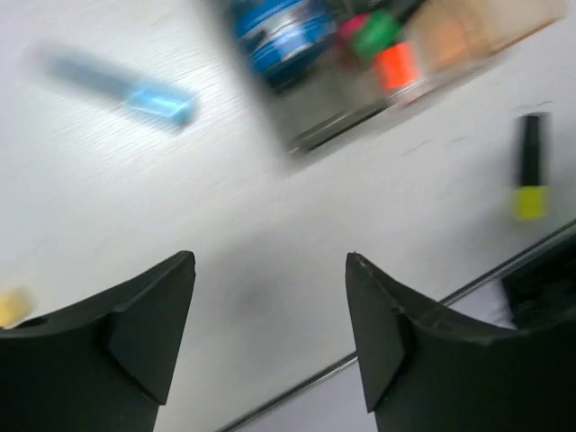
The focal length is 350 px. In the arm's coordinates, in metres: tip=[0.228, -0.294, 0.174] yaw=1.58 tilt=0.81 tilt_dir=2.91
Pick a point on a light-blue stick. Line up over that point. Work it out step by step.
Light-blue stick: at (134, 90)
Where the gripper would land: (230, 220)
Error right in the image ≈ -0.072 m
Error up in the image ≈ 0.102 m
Image right, in the arm's axes = (cos(yaw), sin(yaw)) = (cos(1.58), sin(1.58)) = (-0.009, 1.000)
Image up, in the arm's axes = (-sin(yaw), cos(yaw)) = (-1.000, -0.009)
Move = error right × image right + error up × image up = -0.072 × (-0.009, 1.000) + 0.102 × (-1.000, -0.009) = (-0.101, -0.073) m
Target = tip + move = (0.228, -0.294) + (-0.101, -0.073) = (0.127, -0.367) m
Distance to move = √((-0.101)² + (-0.073)²) = 0.125 m
Already lined up (within 0.02 m)? 0.125 ≥ 0.02, so no
